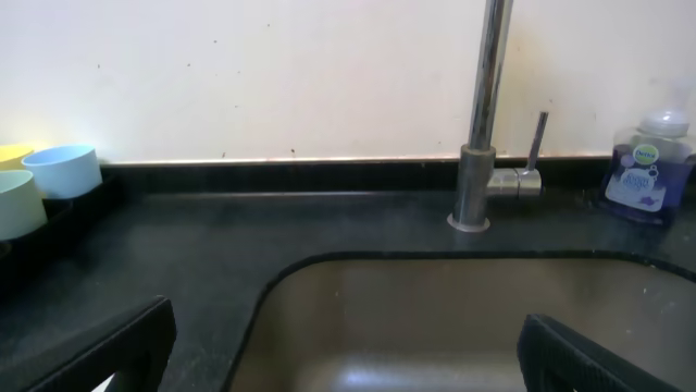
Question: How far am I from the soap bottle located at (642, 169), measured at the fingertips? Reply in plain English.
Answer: The soap bottle located at (642, 169) lies roughly 17.4 inches from the fingertips.

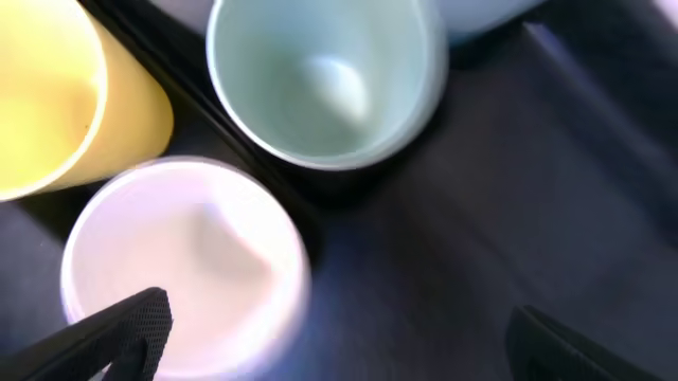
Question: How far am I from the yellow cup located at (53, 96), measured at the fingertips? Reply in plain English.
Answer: The yellow cup located at (53, 96) lies roughly 7.0 inches from the fingertips.

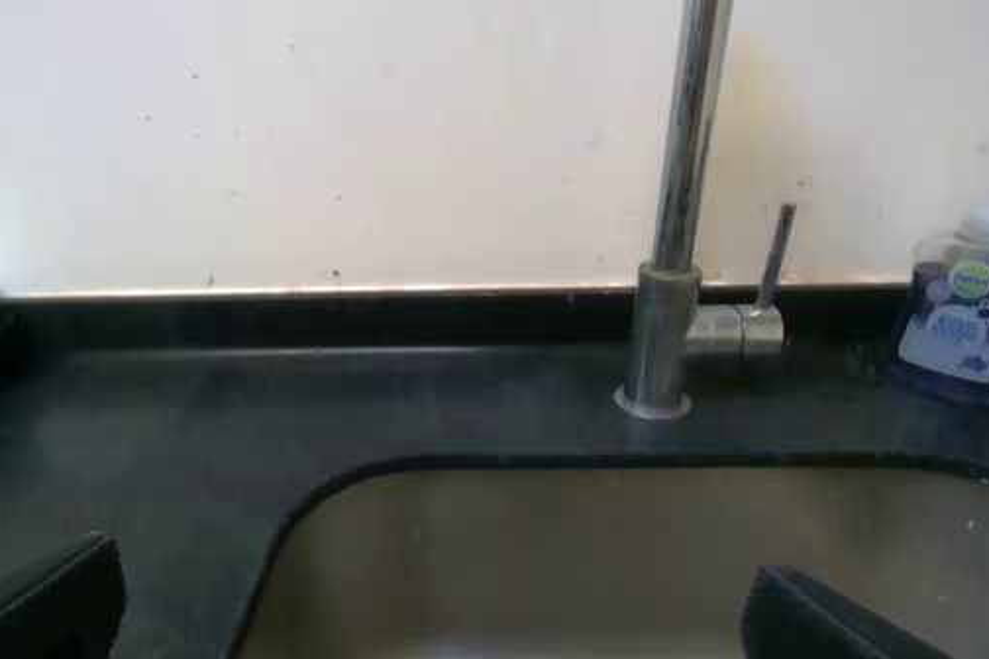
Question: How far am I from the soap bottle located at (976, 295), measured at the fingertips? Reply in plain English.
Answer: The soap bottle located at (976, 295) lies roughly 17.3 inches from the fingertips.

